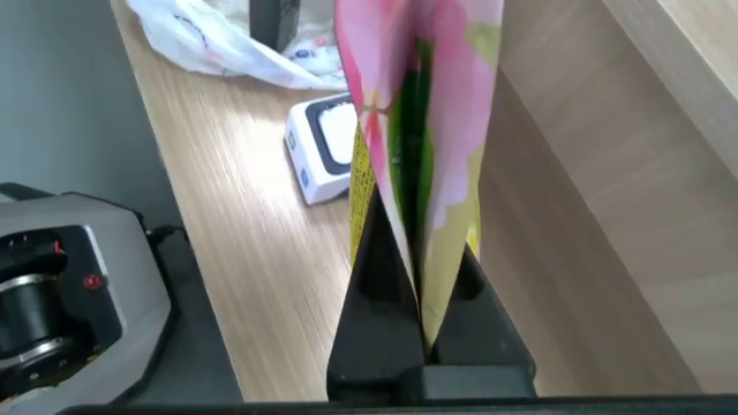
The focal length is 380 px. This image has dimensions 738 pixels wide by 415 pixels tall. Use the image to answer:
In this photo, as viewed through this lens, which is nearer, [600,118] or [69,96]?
[600,118]

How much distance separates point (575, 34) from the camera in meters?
0.421

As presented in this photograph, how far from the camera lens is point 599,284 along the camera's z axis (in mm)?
465

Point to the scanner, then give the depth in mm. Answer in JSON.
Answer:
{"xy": [325, 146], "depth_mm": 358}

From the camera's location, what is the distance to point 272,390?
0.314 metres

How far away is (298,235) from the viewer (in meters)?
0.375

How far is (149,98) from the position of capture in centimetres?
38.8

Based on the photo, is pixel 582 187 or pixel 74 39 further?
pixel 74 39

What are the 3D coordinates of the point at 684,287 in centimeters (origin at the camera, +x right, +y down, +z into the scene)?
(33.6, 8.8, 39.0)

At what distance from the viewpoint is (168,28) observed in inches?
14.48

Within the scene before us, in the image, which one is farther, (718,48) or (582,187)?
(582,187)

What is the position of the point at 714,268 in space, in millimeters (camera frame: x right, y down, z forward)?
(341, 63, 361)

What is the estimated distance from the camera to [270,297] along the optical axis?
1.126 feet

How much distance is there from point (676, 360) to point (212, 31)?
607mm

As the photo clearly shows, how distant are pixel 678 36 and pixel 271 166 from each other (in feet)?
1.123

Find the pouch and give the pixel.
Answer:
(421,137)

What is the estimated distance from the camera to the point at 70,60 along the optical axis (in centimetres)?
113.4

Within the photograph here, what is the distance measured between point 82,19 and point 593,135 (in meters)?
1.500

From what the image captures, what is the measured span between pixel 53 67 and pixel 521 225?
1.361m
